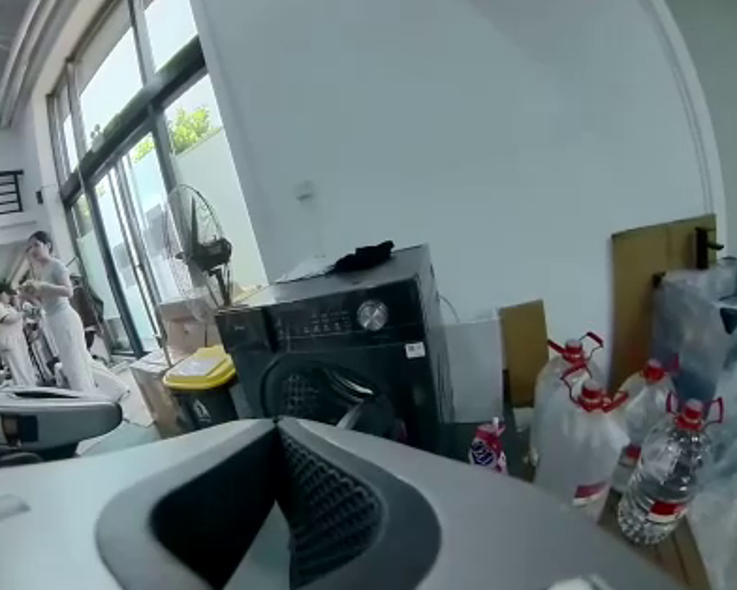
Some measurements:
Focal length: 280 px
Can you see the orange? no
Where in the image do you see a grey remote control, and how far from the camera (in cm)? No grey remote control in view, so I can't say.
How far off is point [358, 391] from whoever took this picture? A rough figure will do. about 73 cm
